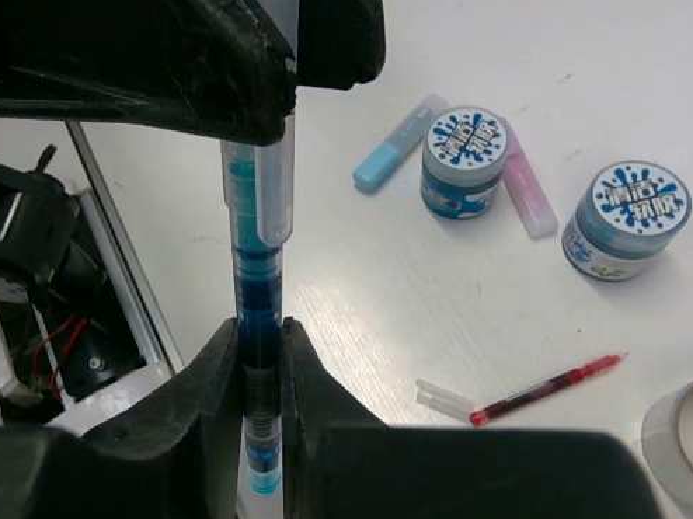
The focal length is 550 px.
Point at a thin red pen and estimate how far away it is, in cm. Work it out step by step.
Location: (504, 408)
Opposite edges: (470, 422), (623, 355)
Size in pixels = √((623 - 470)² + (422 - 355)²) = 167 px
True size ≈ 12.0 cm
Distance from the camera = focal length × true size / size in pixels = 550 × 12.0 / 167 = 39.5 cm
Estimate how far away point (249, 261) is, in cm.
10.4
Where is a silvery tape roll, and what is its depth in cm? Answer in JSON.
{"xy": [669, 462], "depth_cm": 33.6}
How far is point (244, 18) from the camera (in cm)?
6.9
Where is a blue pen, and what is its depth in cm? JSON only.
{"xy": [401, 142], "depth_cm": 49.5}
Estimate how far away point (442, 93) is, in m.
0.528
